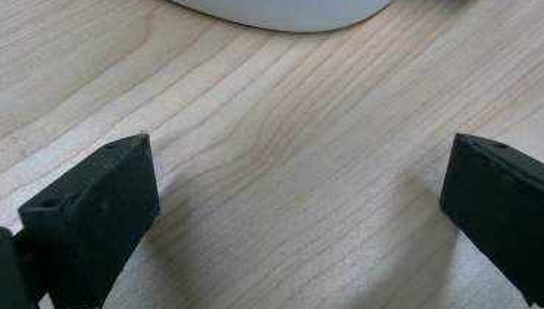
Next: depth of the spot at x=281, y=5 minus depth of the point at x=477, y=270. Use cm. Approx. 2.0cm
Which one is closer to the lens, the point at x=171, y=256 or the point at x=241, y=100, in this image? The point at x=171, y=256
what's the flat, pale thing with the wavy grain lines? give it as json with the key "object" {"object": "wood-grain surface"}
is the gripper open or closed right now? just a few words open, jaws wide apart
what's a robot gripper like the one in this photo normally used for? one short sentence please it's used for grabbing and holding things.
